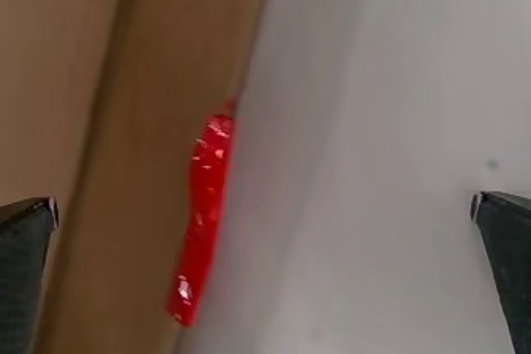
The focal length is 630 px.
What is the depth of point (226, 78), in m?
0.131
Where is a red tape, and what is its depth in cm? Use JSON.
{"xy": [201, 209], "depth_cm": 13.2}
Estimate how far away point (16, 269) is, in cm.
8.4
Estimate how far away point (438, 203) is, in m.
0.114
